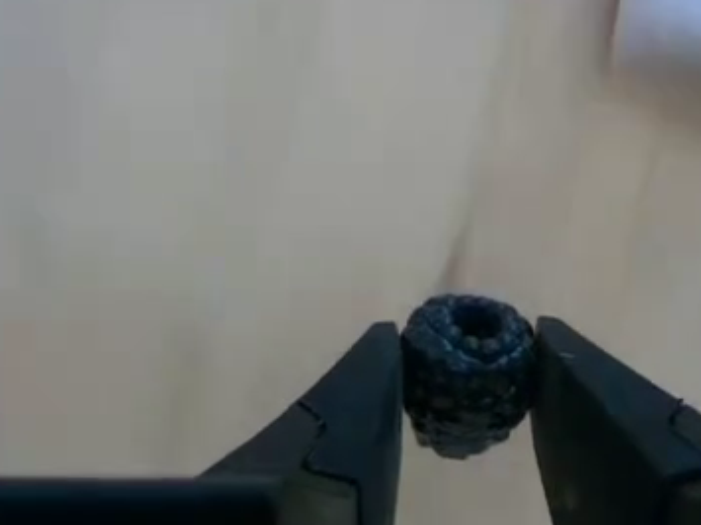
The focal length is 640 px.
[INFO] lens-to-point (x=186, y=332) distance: 6.1 inches
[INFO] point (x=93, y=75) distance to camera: 6.1 inches
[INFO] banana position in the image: Can't see any banana
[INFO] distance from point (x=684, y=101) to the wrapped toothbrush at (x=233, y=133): No wrapped toothbrush visible
